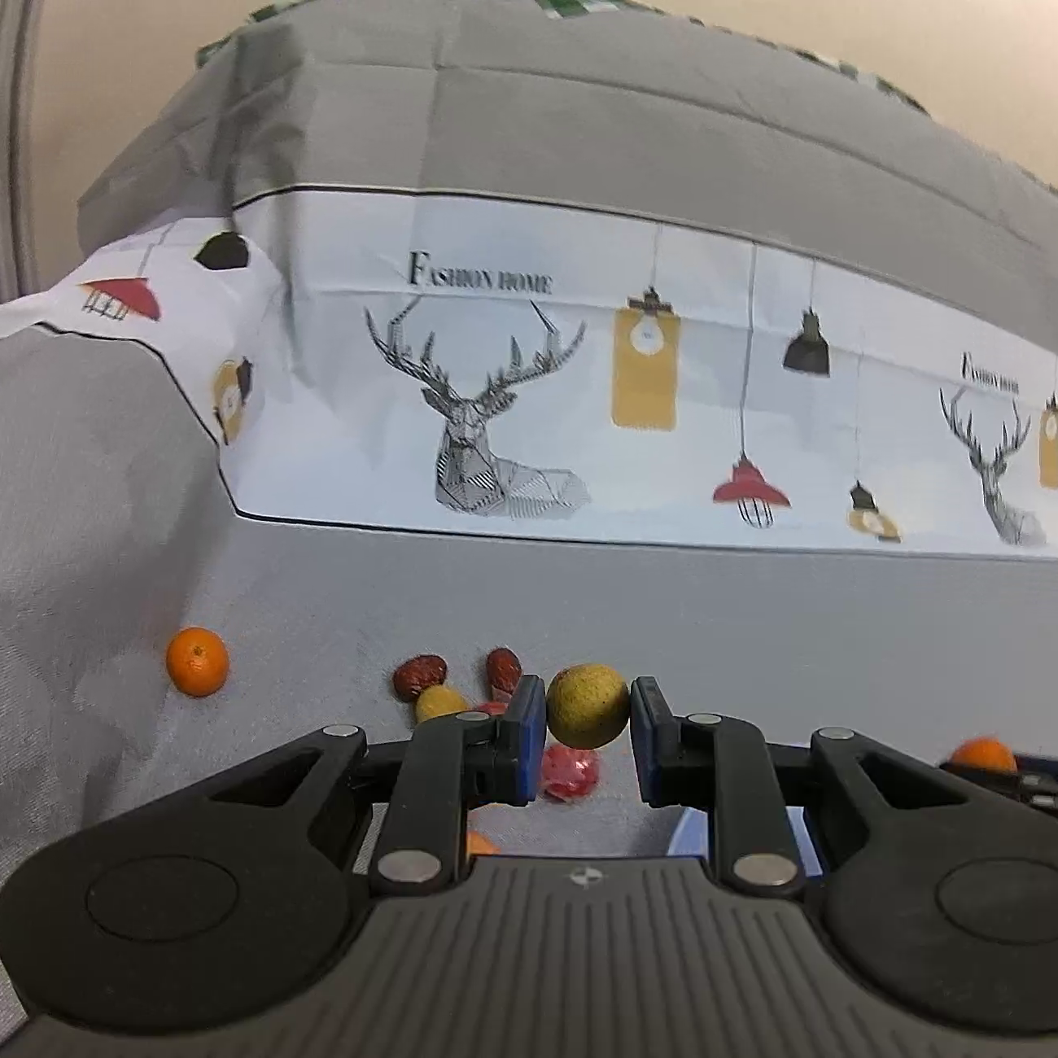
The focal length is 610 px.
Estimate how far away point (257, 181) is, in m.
0.407
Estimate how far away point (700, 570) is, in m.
0.458
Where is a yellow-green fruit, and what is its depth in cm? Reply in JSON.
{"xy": [588, 706], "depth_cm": 14.3}
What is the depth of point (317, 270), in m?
0.437
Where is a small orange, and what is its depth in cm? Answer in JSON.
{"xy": [194, 655], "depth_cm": 27.2}
